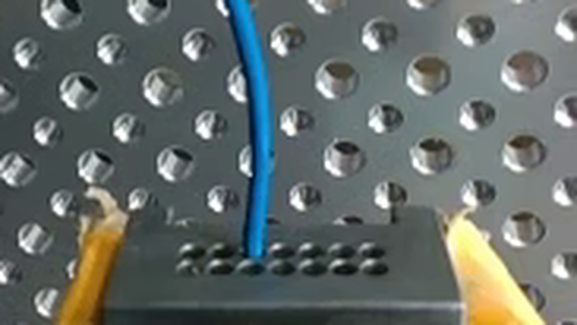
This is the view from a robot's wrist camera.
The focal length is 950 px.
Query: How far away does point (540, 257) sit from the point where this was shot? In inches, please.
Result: Approx. 8.9 inches
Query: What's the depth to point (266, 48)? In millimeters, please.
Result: Approx. 208 millimeters
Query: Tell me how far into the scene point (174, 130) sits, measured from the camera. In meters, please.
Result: Approx. 0.221 meters
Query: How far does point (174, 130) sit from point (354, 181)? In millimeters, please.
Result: Approx. 44 millimeters
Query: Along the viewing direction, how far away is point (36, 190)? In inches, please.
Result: Approx. 9.2 inches
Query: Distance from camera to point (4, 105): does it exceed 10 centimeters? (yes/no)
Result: Yes
